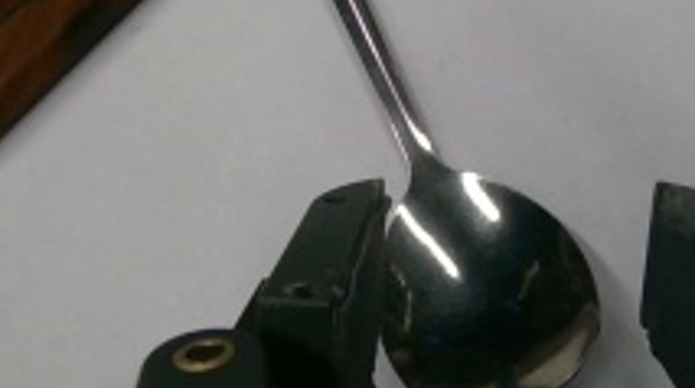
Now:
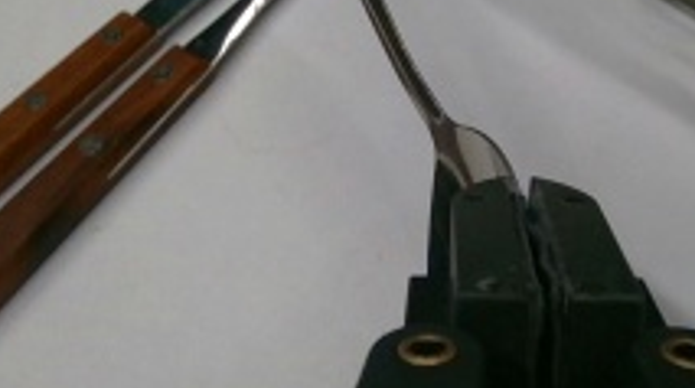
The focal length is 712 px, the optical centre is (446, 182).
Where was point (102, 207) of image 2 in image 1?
[144, 6]
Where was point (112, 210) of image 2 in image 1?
[154, 10]
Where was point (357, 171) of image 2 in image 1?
out of view
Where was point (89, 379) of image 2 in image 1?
[124, 177]
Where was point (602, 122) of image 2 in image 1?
out of view
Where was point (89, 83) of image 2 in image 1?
out of view
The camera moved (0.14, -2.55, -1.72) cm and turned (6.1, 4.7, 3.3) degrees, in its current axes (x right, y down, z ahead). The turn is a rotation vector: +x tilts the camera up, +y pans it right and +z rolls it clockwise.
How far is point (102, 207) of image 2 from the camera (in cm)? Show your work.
Same point in image 1: (144, 6)
Lens distortion: small
With the camera's turn undone = (144, 6) rotated by (-6.1, -4.7, -3.3) degrees = (71, 99)
Shift in y = 99 - 207 = -108 px
Pixels from centre = 99 - 182 = -83 px
Depth = (focal length * move down - pixels from centre * move ahead) / shift = (712 * (-2.55) - (-83) * (-1.72)) / (-108) = (-1815.6 - 142.76) / (-108) = -1958.36 / (-108) = 18.1 cm
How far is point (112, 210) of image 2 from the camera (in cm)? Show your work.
Same point in image 1: (154, 10)
Lens distortion: small
With the camera's turn undone = (154, 10) rotated by (-6.1, -4.7, -3.3) degrees = (82, 102)
Shift in y = 102 - 210 = -108 px
Pixels from centre = 102 - 182 = -80 px
Depth = (focal length * move down - pixels from centre * move ahead) / shift = (712 * (-2.55) - (-80) * (-1.72)) / (-108) = (-1815.6 - 137.6) / (-108) = -1953.2 / (-108) = 18.1 cm
